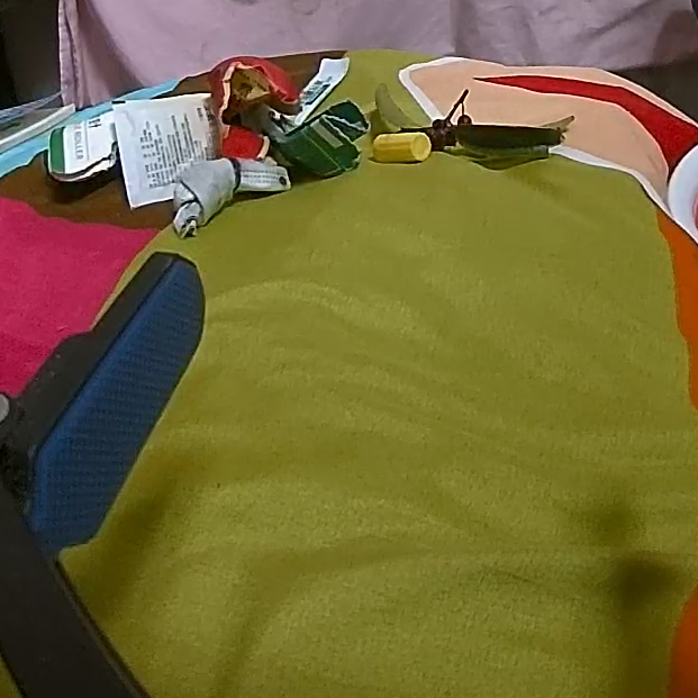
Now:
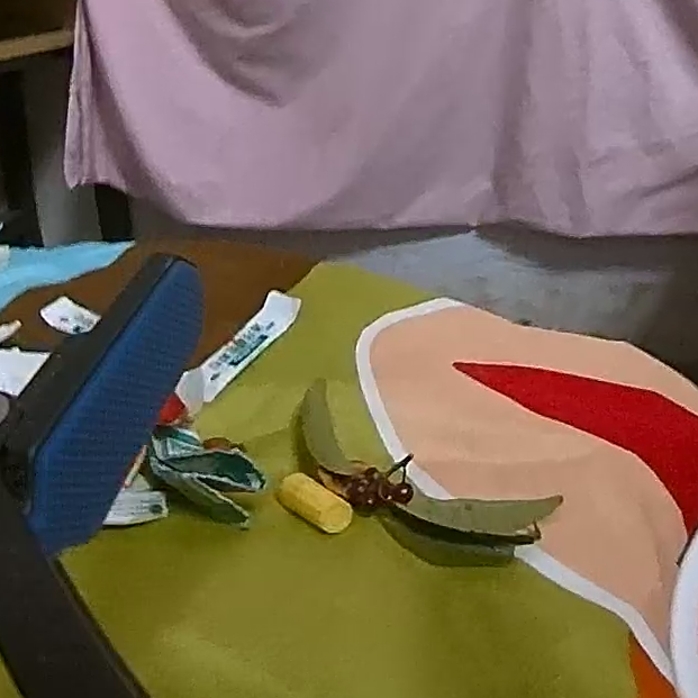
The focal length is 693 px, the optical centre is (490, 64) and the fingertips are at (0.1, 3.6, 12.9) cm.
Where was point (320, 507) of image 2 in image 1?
[407, 144]
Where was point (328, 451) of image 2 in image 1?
[401, 122]
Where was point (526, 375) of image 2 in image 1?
[530, 79]
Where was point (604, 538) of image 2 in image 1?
[609, 141]
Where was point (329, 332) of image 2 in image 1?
[375, 76]
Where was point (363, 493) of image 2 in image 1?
[435, 134]
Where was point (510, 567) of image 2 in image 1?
[547, 159]
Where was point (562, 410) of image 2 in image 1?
[560, 91]
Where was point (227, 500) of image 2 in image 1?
[347, 139]
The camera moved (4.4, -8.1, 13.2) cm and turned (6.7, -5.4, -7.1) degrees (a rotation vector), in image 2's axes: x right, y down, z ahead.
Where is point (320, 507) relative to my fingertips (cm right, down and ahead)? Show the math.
In image 1: (407, 144)
Lens distortion: too large to triangulate
Estimated depth ≈ 20.1 cm
Right of the camera ≈ -5.9 cm
Down from the camera ≈ 15.5 cm
Offset = (right, down, depth) − fingertips = (-5.9, 15.5, 20.1) − (0.1, 3.6, 12.9) = (-6.0, 11.9, 7.2) cm
If I closed now, would that point be between the fingertips? no
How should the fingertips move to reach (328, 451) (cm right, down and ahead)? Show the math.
In image 1: (401, 122)
Lens distortion: too large to triangulate
Estimated depth ≈ 24.3 cm
Right of the camera ≈ -6.5 cm
Down from the camera ≈ 15.6 cm
Offset = (right, down, depth) − fingertips = (-6.5, 15.6, 24.3) − (0.1, 3.6, 12.9) = (-6.6, 12.0, 11.4) cm
If I closed now, would that point be between the fingertips? no
